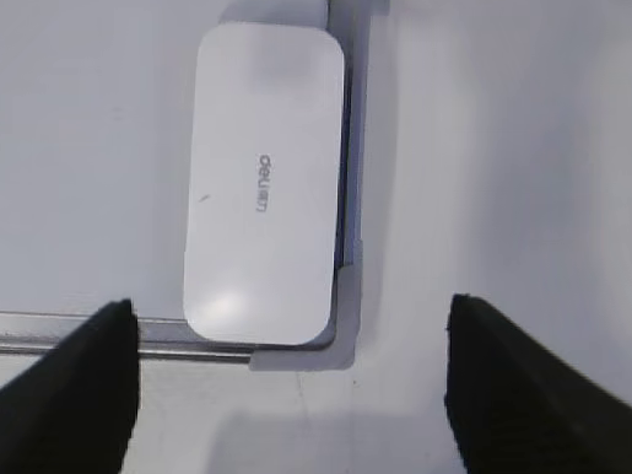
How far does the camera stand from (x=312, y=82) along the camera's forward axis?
9.75 inches

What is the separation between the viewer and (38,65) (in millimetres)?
267

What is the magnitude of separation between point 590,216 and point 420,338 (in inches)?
4.05

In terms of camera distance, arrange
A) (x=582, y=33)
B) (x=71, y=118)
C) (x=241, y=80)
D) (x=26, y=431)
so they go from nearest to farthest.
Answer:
(x=26, y=431)
(x=241, y=80)
(x=71, y=118)
(x=582, y=33)

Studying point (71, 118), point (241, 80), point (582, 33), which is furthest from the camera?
point (582, 33)

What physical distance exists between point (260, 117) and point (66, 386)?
174 millimetres

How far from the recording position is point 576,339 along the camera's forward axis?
0.305m

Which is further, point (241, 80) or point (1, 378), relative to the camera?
point (1, 378)

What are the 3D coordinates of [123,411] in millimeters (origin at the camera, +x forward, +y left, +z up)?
(110, 35, -31)

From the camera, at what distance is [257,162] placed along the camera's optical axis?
24.5 centimetres

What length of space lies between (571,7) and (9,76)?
266mm

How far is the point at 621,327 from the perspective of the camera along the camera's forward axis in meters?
0.307

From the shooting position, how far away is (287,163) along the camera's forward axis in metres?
0.246

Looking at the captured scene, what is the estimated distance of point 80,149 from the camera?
270mm

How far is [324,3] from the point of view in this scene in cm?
27.4

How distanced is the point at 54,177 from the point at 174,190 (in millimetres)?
54

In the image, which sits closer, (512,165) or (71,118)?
(71,118)

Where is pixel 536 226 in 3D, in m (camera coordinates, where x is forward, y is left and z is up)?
(0.300, -0.108, 0.005)

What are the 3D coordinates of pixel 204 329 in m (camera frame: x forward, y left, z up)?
(0.252, 0.047, -0.039)

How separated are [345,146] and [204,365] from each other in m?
0.123

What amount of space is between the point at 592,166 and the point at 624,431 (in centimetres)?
25.1

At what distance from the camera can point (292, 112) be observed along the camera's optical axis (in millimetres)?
246

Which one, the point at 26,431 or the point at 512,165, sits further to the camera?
the point at 512,165
